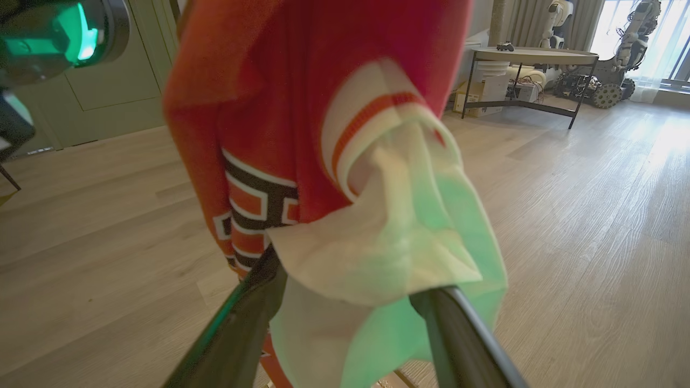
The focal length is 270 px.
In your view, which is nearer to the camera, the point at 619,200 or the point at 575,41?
the point at 619,200

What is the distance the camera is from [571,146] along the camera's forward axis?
1.551 meters

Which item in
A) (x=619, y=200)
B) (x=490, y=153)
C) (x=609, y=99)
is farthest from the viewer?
(x=609, y=99)

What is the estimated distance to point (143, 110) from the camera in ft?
6.008

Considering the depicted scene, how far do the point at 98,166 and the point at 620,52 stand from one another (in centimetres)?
397.0

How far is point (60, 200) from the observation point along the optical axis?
121.2cm

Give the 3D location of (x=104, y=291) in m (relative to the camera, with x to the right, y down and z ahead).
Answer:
(-0.692, 0.284, 0.756)

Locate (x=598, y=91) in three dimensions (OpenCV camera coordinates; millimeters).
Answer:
(2219, -891, 2263)

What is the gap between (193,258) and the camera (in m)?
0.861

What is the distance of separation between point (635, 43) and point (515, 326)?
290.2 cm

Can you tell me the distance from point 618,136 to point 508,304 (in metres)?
1.821

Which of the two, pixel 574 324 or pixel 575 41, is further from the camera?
pixel 575 41

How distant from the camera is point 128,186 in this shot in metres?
1.307

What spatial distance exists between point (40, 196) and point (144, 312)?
1151mm

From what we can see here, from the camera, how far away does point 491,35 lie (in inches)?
95.43

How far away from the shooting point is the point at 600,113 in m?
2.132

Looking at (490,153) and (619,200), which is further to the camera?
(490,153)

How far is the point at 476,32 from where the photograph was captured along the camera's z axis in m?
2.476

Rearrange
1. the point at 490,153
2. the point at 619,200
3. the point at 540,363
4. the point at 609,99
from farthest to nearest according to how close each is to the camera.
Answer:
1. the point at 609,99
2. the point at 490,153
3. the point at 619,200
4. the point at 540,363

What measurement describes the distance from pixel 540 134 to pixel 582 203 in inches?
34.25

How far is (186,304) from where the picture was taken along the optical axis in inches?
28.08

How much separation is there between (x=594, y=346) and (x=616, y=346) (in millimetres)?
50

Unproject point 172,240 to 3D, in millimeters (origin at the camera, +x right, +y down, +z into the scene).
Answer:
(-612, 165, 948)
